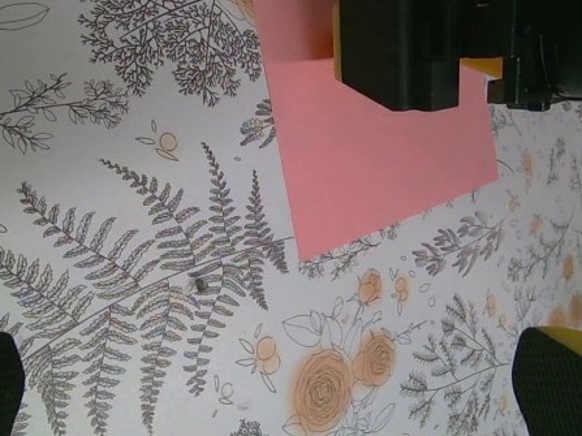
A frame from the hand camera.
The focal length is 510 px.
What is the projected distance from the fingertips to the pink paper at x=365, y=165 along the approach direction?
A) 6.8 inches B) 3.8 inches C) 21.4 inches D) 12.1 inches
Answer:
A) 6.8 inches
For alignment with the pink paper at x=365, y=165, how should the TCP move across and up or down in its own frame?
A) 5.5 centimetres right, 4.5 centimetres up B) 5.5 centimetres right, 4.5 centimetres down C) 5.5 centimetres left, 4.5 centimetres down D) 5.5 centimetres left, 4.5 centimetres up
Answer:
B) 5.5 centimetres right, 4.5 centimetres down
